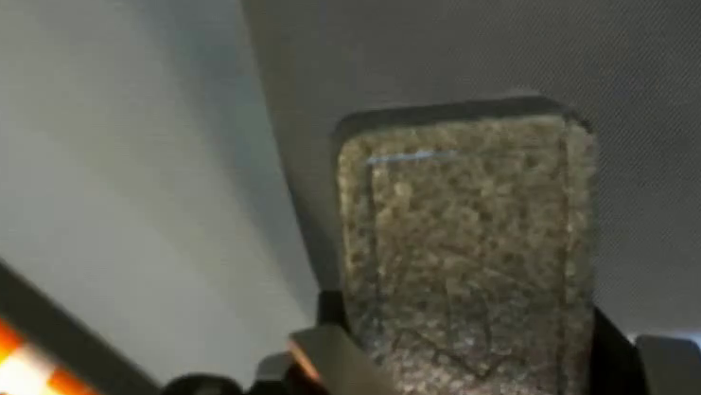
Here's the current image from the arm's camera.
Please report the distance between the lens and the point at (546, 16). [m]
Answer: 0.292 metres
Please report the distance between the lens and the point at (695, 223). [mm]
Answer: 316 millimetres
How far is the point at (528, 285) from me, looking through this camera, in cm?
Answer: 14.1 centimetres
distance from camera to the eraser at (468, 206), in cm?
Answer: 14.0 centimetres
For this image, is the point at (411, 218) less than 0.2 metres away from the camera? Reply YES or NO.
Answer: YES
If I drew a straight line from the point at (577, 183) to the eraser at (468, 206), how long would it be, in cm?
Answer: 2.2 centimetres
